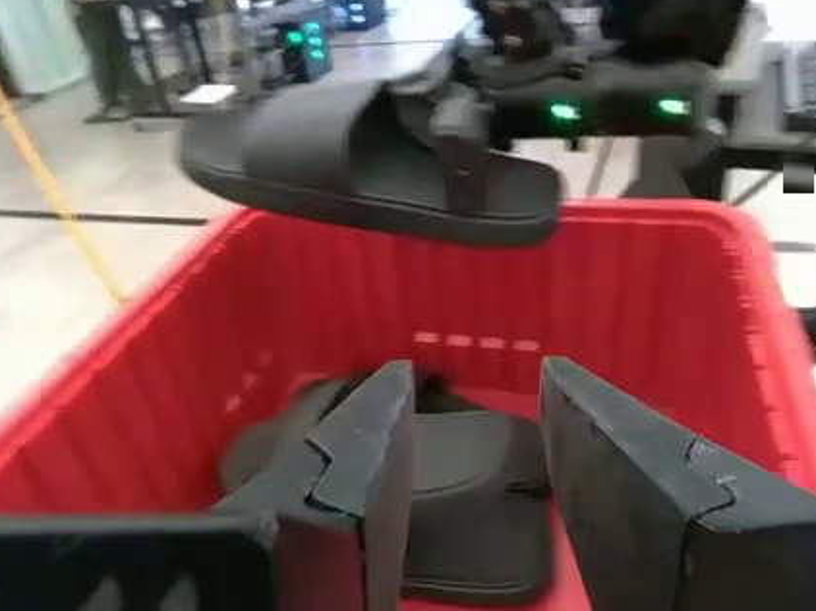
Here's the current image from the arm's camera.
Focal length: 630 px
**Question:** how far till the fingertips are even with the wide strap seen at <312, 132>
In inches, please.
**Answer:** Roughly 10.2 in

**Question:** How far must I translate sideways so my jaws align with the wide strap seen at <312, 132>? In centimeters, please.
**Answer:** Left: 7.0 cm

